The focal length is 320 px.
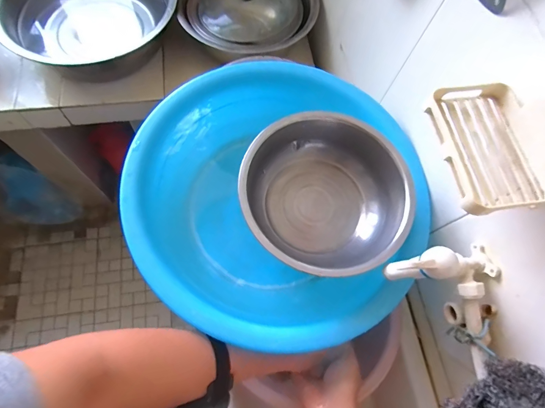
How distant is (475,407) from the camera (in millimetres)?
337

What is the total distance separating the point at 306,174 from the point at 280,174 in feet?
0.134

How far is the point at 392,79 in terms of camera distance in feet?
1.771

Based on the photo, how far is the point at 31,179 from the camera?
3.610ft

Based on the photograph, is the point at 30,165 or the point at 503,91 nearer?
the point at 503,91

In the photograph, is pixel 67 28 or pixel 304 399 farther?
pixel 67 28

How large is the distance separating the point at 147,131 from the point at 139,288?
0.980 m

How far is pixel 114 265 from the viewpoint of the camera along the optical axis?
1.340 meters

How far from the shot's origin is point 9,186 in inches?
43.49

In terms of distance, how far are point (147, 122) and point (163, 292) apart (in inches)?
9.66

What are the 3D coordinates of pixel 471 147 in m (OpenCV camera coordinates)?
(0.189, -0.055, 0.317)

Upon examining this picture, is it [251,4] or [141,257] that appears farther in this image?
[251,4]

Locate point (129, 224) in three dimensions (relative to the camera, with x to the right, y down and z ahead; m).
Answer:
(-0.190, 0.027, 0.409)

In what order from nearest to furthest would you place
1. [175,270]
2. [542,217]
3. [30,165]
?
[542,217] < [175,270] < [30,165]

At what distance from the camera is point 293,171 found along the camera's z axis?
0.488m

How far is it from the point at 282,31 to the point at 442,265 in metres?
0.664

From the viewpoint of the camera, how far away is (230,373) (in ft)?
1.294

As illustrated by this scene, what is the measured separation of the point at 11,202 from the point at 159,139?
1109mm

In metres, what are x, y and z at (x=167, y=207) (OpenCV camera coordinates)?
(-0.164, 0.005, 0.482)

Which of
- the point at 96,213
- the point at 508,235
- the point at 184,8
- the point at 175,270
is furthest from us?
the point at 96,213

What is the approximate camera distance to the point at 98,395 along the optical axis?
28.3cm

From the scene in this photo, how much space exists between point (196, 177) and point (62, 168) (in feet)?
2.860

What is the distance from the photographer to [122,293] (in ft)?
4.048
